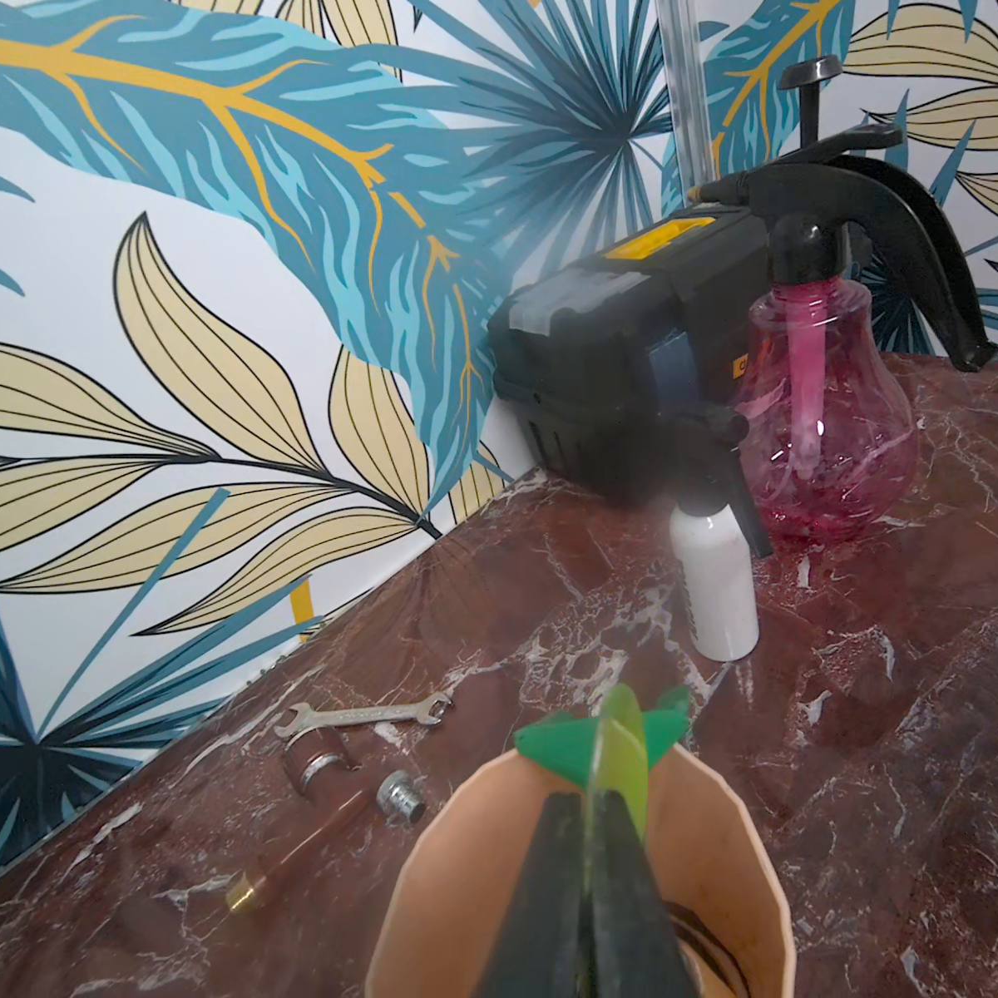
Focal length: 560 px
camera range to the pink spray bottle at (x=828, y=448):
41.7 centimeters
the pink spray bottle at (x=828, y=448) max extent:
23.8 centimeters
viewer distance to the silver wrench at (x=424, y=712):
41.8 centimeters
